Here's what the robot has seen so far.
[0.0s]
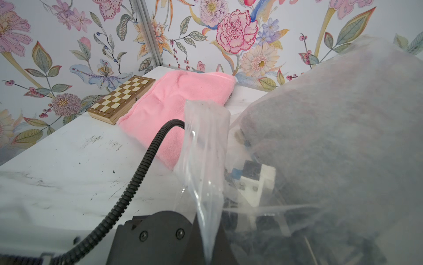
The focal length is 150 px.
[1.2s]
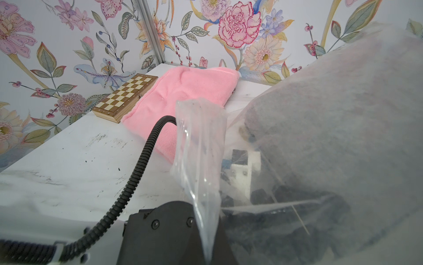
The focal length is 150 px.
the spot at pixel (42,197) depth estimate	0.35 m.
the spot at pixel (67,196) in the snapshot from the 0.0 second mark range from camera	0.34 m.
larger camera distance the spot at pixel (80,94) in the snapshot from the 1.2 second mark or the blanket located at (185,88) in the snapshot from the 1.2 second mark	The spot at pixel (80,94) in the snapshot from the 1.2 second mark.
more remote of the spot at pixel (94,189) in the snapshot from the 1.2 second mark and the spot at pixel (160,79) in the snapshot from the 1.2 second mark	The spot at pixel (160,79) in the snapshot from the 1.2 second mark.
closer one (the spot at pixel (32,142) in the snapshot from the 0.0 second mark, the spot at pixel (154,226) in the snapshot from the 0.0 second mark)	The spot at pixel (154,226) in the snapshot from the 0.0 second mark.
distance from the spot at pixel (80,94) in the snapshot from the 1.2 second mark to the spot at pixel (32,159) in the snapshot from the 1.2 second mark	0.26 m.
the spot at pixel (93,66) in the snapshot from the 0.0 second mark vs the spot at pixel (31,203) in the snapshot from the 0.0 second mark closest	The spot at pixel (31,203) in the snapshot from the 0.0 second mark.
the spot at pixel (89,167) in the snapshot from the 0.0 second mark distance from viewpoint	0.39 m.
